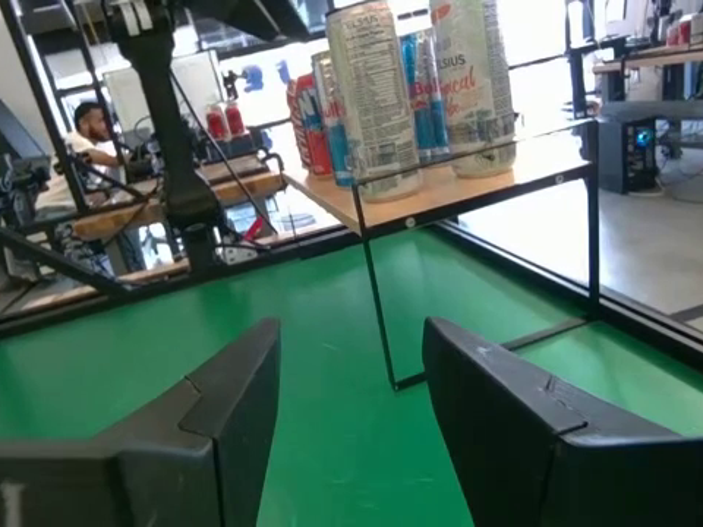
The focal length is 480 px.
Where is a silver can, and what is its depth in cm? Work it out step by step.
Pixel: (361, 24)
Opposite edges: (345, 107), (407, 95)
Size in pixels = sqrt((407 - 345)**2 + (107 - 95)**2) = 63 px
True size ~ 5.6 cm
Distance = focal length * true size / size in pixels = 480 * 5.6 / 63 = 42.7 cm
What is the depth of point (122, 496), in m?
0.037
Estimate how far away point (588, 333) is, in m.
0.431
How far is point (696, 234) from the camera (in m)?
2.418
